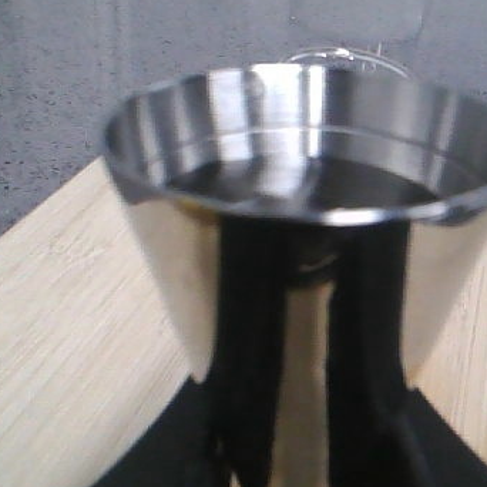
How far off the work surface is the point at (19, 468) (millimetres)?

19

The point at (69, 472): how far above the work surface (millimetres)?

18

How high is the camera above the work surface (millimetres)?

168

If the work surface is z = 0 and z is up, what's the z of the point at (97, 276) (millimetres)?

18

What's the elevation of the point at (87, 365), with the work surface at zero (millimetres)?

18

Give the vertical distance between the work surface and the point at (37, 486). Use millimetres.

19

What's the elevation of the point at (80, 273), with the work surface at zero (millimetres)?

18

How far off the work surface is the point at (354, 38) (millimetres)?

0

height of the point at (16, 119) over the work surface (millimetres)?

0

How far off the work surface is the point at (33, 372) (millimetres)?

18

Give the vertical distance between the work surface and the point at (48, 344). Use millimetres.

18

